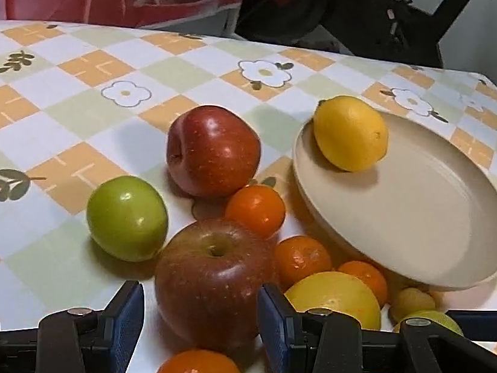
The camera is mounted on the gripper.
To start with the leftmost of the two items in the image, which should the arm pick up, the red apple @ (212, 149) or the yellow lemon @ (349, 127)?
A. the yellow lemon
B. the red apple
Answer: B. the red apple
If the photo were rotated 180 degrees, would the yellow lemon be to the right or left of the green fruit @ (124, 209)?
A. left
B. right
Answer: A. left
If this photo were printed on thin paper and held up to a light, would the red apple look to the left or right of the green fruit @ (124, 209) when seen from the front?
A. right
B. left
Answer: A. right
To move the beige plate @ (423, 214) away from the middle of the image, do I slide it left or right?
A. right
B. left
Answer: A. right
